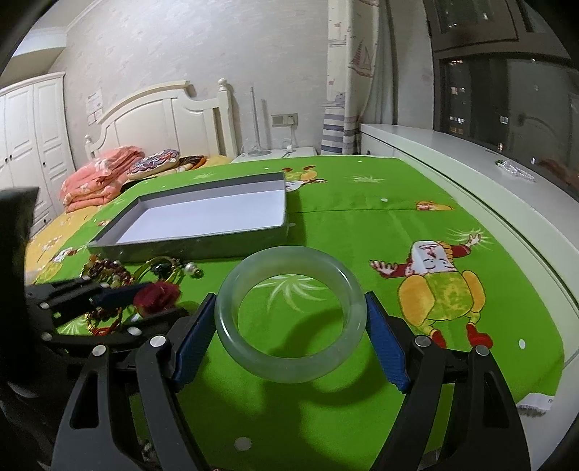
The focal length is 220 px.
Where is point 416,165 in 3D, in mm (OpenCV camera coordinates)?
(286, -169, 433)

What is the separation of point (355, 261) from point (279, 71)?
1.43m

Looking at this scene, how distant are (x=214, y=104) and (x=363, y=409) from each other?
62.83 inches

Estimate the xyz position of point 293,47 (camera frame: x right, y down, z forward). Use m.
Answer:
(0.016, -1.210, 1.025)

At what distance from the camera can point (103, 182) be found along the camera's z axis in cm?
102.7

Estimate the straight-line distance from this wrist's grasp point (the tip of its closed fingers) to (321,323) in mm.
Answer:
41

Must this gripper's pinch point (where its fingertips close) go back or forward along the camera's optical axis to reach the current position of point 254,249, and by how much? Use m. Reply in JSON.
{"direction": "forward", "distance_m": 0.092}

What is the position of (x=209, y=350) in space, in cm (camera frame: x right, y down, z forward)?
(-5.9, 8.0, 14.0)

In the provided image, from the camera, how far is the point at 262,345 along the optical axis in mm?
143

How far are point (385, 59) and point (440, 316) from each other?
104.7 cm

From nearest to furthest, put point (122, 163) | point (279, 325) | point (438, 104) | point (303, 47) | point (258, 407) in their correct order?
point (258, 407)
point (279, 325)
point (438, 104)
point (303, 47)
point (122, 163)

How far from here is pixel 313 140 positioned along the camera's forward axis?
139.0cm

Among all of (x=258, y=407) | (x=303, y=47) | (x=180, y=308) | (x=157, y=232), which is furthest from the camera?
(x=303, y=47)

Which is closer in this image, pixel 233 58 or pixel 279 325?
pixel 279 325

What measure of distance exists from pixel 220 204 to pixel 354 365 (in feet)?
0.96

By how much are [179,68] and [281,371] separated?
1783 mm

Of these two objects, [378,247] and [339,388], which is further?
[378,247]

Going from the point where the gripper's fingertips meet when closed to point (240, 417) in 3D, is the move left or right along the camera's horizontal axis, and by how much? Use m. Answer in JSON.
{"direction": "left", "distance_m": 0.031}

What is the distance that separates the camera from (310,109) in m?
1.27

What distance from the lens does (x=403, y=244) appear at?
0.22m

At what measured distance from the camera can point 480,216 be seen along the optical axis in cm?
23.9

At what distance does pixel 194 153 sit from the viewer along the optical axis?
4.657 feet

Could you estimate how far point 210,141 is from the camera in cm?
136.8

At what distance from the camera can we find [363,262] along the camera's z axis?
8.03 inches

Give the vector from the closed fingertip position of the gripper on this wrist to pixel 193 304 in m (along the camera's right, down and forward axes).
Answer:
(-0.087, 0.021, 0.048)

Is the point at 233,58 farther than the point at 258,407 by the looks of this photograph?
Yes

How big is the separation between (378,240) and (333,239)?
0.05 meters
